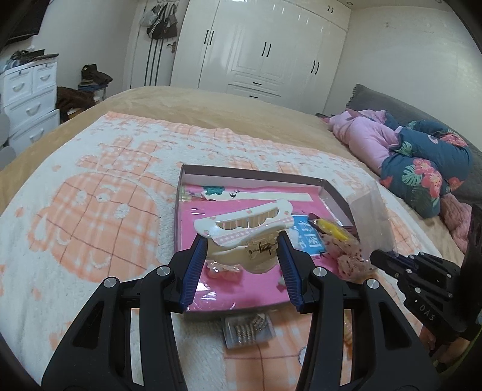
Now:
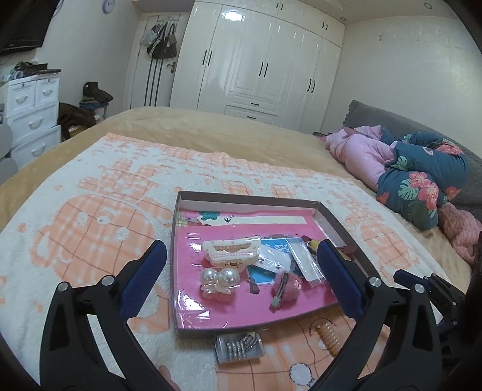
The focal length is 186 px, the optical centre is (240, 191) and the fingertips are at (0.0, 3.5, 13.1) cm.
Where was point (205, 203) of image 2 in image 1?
[209, 177]
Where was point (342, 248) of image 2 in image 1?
[349, 228]
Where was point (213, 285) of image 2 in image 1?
[220, 263]
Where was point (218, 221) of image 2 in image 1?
[223, 196]
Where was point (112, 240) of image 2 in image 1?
[112, 218]
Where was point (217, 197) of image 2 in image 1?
[221, 171]
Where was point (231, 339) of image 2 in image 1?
[240, 322]
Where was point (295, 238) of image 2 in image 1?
[301, 215]
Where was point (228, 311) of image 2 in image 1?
[235, 291]
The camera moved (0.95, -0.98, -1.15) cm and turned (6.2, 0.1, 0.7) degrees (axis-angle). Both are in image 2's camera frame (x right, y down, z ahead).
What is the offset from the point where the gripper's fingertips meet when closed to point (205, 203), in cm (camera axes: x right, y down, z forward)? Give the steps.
Same point in image 1: (209, 177)
Lens distortion: small
Corrected for the turn = (209, 177) rotated by (-6.2, -0.1, -0.7) degrees = (209, 198)
Disparity in y = 198 − 203 = -5 px, too small to triangulate
Depth ≈ 32.3 cm
Right of the camera = (x − centre x) × depth ÷ focal length = (205 − 240) × 32.3 ÷ 186 = -6.1 cm
Down from the camera = (y − centre y) × depth ÷ focal length = (203 − 191) × 32.3 ÷ 186 = 2.1 cm
From the fingertips = (right, down, depth) − fingertips = (-6.1, 2.1, 32.3) − (0.0, 3.5, 13.1) = (-6.1, -1.4, 19.2) cm
Between the fingers? no
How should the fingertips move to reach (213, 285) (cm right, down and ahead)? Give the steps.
Same point in image 1: (220, 263)
Lens distortion: too large to triangulate
Depth ≈ 18.1 cm
Right of the camera ≈ -3.0 cm
Down from the camera ≈ 10.2 cm
From the fingertips = (right, down, depth) − fingertips = (-3.0, 10.2, 18.1) − (0.0, 3.5, 13.1) = (-3.0, 6.7, 5.0) cm
Between the fingers? no
